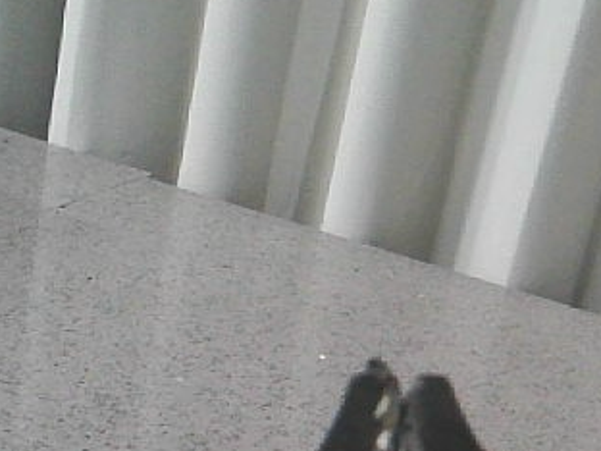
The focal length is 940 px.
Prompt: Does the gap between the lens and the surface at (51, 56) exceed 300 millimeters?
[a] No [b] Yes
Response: [b]

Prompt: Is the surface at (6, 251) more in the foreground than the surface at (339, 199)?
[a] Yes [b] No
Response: [a]

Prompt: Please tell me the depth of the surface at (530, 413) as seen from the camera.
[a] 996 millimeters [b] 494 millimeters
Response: [b]

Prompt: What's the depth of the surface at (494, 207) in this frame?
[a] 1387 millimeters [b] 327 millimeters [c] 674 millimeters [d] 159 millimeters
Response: [c]

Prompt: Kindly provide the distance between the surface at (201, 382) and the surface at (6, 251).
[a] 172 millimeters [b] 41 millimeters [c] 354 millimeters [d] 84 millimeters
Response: [a]

